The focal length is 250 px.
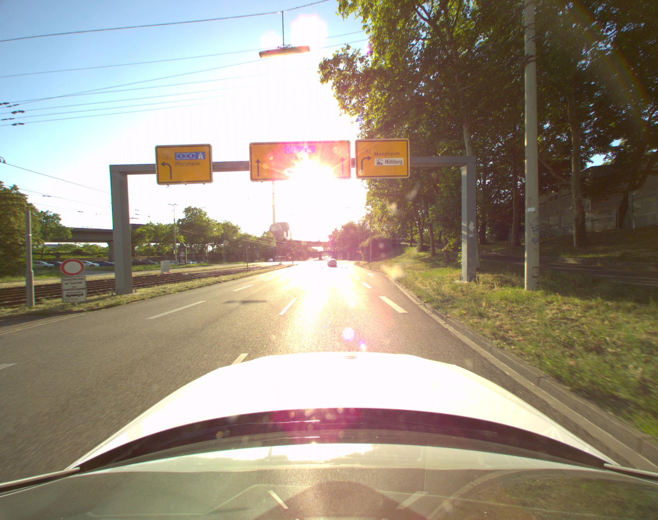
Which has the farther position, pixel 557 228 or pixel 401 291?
pixel 557 228

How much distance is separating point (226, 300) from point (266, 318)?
4.04 meters

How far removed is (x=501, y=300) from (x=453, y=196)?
8.45 metres

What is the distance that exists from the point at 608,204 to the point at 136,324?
106 feet

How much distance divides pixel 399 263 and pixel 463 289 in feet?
87.9

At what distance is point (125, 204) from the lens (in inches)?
449

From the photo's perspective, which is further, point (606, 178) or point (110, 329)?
point (606, 178)

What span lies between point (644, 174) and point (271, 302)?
2679cm

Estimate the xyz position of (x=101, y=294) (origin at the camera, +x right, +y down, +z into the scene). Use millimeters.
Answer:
(-10715, 1640, 11359)

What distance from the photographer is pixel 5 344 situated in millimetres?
4983

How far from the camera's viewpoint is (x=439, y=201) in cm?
1411

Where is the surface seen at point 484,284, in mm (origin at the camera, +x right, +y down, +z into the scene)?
(5791, 992, 9436)

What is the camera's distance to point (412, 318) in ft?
20.4

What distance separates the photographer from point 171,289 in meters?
13.5

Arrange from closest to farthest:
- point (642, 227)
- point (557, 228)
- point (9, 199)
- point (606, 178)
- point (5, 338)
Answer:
point (5, 338) → point (642, 227) → point (606, 178) → point (557, 228) → point (9, 199)

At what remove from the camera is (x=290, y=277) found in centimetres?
2054

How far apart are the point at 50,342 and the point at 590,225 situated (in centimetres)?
3100

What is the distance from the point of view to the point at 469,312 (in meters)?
5.92

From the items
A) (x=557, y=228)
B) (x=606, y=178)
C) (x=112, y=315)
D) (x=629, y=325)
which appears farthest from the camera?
(x=557, y=228)

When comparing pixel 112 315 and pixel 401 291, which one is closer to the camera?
pixel 112 315

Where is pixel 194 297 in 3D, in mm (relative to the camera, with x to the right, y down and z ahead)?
(-6156, 1702, 10884)

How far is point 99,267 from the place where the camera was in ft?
151

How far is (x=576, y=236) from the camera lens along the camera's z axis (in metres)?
17.1
